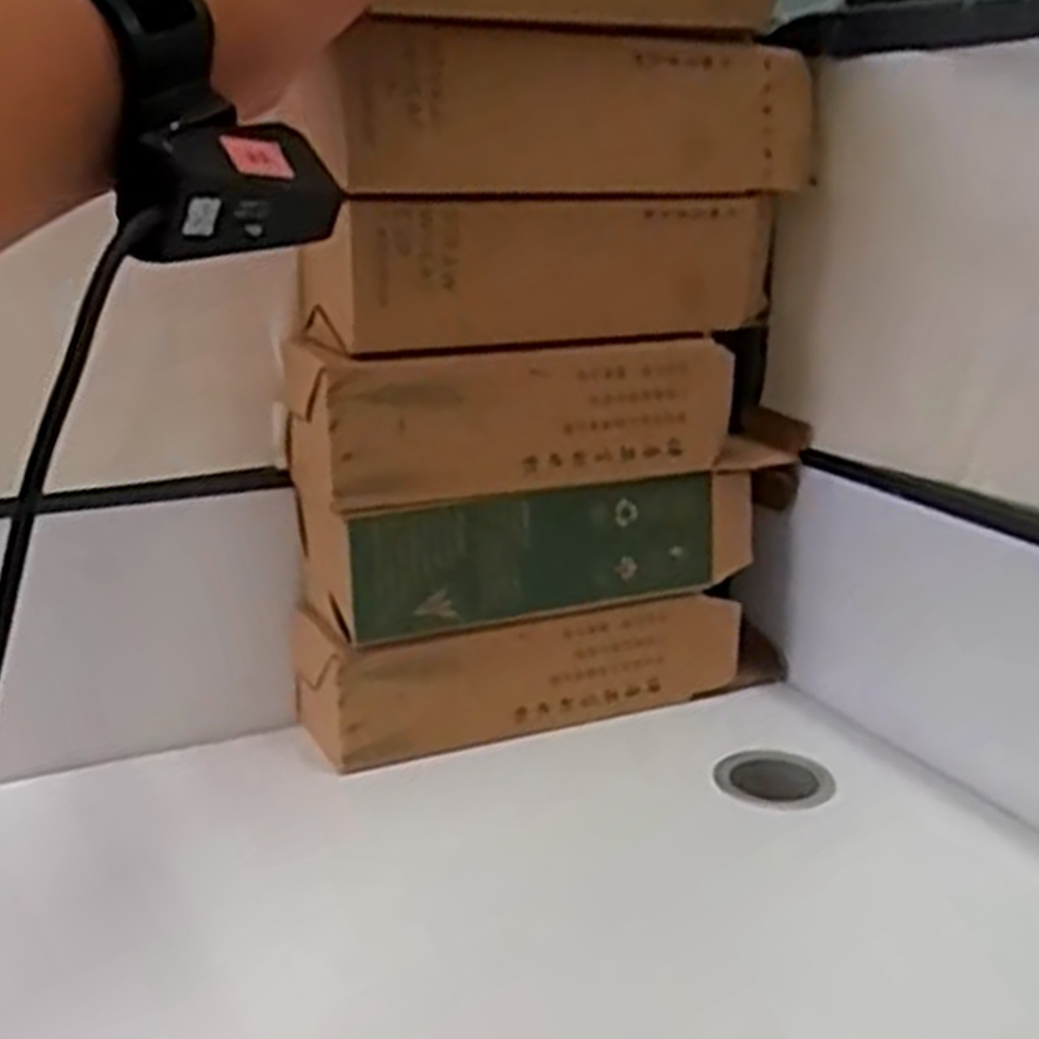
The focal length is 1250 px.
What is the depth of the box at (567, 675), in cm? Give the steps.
Edge pixels: (294, 691), (779, 678)
Actual size ~ 26.2 cm
Size in the image = sqrt((779 - 294)**2 + (691 - 678)**2) = 485 px
Distance = focal length * actual size / size in the image = 1250 * 26.2 / 485 = 67.5 cm
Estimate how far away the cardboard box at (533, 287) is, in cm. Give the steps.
Edge pixels: (298, 278), (765, 275)
Actual size ~ 22.4 cm
Size in the image = sqrt((765 - 298)**2 + (278 - 275)**2) = 467 px
Distance = focal length * actual size / size in the image = 1250 * 22.4 / 467 = 60.0 cm
